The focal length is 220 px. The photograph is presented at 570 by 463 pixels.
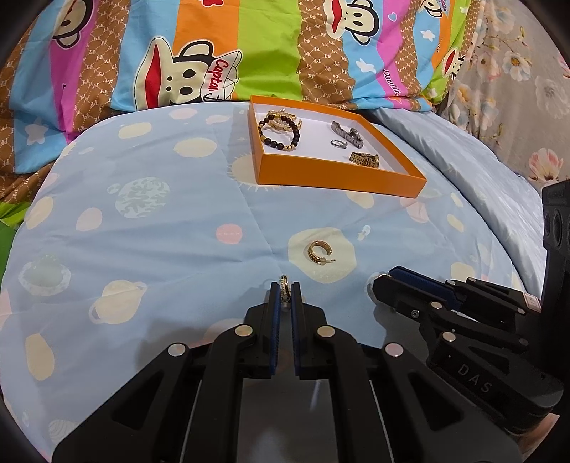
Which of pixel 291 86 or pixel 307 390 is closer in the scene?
pixel 307 390

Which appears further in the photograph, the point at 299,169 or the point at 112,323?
the point at 299,169

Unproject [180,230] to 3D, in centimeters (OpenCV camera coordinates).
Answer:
(-7.5, -0.1, 14.7)

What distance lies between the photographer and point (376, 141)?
31.9 centimetres

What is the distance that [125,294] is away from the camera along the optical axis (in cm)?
10.6

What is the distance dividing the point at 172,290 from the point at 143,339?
0.120ft

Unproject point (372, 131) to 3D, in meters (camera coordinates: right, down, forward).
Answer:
(0.150, -0.170, 0.325)

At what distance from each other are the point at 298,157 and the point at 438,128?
2.224ft

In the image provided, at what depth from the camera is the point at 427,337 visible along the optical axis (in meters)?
0.087

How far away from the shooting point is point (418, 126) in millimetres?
426

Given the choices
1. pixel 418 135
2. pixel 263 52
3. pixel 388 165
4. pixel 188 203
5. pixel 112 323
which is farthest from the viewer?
pixel 418 135

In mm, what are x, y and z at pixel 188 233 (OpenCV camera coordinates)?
(-69, 2, 147)

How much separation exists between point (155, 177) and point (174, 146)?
62 millimetres

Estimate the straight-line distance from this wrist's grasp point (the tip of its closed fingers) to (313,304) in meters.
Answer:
0.022

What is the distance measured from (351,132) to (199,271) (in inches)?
12.11

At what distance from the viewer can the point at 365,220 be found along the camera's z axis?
0.639ft

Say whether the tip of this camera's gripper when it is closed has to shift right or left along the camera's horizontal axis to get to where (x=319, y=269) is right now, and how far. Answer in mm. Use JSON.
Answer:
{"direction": "right", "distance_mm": 25}

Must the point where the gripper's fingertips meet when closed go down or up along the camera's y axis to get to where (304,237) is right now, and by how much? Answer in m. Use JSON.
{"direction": "up", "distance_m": 0.030}

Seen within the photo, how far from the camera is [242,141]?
0.803 ft

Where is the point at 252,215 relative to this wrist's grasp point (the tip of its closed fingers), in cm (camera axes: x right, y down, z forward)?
(-2.5, -4.7, 4.0)

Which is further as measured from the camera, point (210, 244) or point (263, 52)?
point (263, 52)

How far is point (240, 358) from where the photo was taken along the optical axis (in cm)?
6.8

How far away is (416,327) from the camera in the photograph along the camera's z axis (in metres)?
0.131

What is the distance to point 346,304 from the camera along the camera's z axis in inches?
5.37

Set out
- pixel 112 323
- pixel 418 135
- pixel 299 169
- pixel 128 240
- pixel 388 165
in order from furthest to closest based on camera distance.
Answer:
pixel 418 135, pixel 388 165, pixel 299 169, pixel 128 240, pixel 112 323

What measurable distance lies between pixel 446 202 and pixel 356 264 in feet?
0.783

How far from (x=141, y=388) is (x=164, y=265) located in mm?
93
